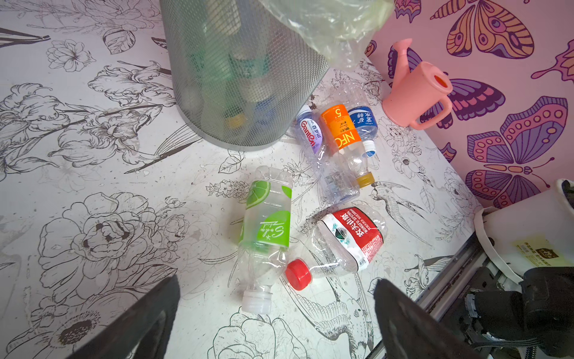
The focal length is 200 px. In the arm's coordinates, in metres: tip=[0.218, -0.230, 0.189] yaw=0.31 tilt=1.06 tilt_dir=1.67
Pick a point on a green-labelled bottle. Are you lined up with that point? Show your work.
Green-labelled bottle: pixel (267, 223)
Going straight down, the gripper lands at: (224, 300)
Gap right in the image ~ 0.033 m
Gap up in the image ~ 0.072 m
Image right, in the arm's axes = (cos(yaw), sin(yaw)) = (cos(0.31), sin(0.31)) = (0.952, 0.305)
Image up, in the arm's axes = (-sin(yaw), cos(yaw)) = (-0.305, 0.952)
Move = gap right * image right + gap up * image up = 0.033 * (0.952, 0.305) + 0.072 * (-0.305, 0.952) = (0.009, 0.079) m
Target = tip + move = (0.218, -0.230) + (0.009, 0.079) = (0.227, -0.151) m
Distance to move = sqrt(0.009**2 + 0.079**2) = 0.080 m
Lined up (within 0.02 m)? 0.080 >= 0.02, so no
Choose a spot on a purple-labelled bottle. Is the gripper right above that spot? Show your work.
Purple-labelled bottle: pixel (310, 137)
Going straight down, the gripper lands at: (224, 300)
Gap right in the image ~ 0.111 m
Gap up in the image ~ 0.233 m
Image right, in the arm's axes = (cos(yaw), sin(yaw)) = (cos(0.31), sin(0.31)) = (0.952, 0.305)
Image up, in the arm's axes = (-sin(yaw), cos(yaw)) = (-0.305, 0.952)
Move = gap right * image right + gap up * image up = 0.111 * (0.952, 0.305) + 0.233 * (-0.305, 0.952) = (0.035, 0.256) m
Target = tip + move = (0.218, -0.230) + (0.035, 0.256) = (0.253, 0.026) m
Distance to move = sqrt(0.035**2 + 0.256**2) = 0.258 m
Lined up (within 0.02 m)? 0.258 >= 0.02, so no
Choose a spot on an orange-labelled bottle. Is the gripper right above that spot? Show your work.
Orange-labelled bottle: pixel (341, 131)
Going straight down, the gripper lands at: (224, 300)
Gap right in the image ~ 0.171 m
Gap up in the image ~ 0.253 m
Image right, in the arm's axes = (cos(yaw), sin(yaw)) = (cos(0.31), sin(0.31)) = (0.952, 0.305)
Image up, in the arm's axes = (-sin(yaw), cos(yaw)) = (-0.305, 0.952)
Move = gap right * image right + gap up * image up = 0.171 * (0.952, 0.305) + 0.253 * (-0.305, 0.952) = (0.086, 0.293) m
Target = tip + move = (0.218, -0.230) + (0.086, 0.293) = (0.304, 0.063) m
Distance to move = sqrt(0.086**2 + 0.293**2) = 0.305 m
Lined up (within 0.02 m)? 0.305 >= 0.02, so no
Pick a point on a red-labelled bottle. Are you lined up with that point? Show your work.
Red-labelled bottle: pixel (347, 239)
Going straight down, the gripper lands at: (224, 300)
Gap right in the image ~ 0.164 m
Gap up in the image ~ 0.072 m
Image right, in the arm's axes = (cos(yaw), sin(yaw)) = (cos(0.31), sin(0.31)) = (0.952, 0.305)
Image up, in the arm's axes = (-sin(yaw), cos(yaw)) = (-0.305, 0.952)
Move = gap right * image right + gap up * image up = 0.164 * (0.952, 0.305) + 0.072 * (-0.305, 0.952) = (0.134, 0.119) m
Target = tip + move = (0.218, -0.230) + (0.134, 0.119) = (0.352, -0.111) m
Distance to move = sqrt(0.134**2 + 0.119**2) = 0.179 m
Lined up (within 0.02 m)? 0.179 >= 0.02, so no
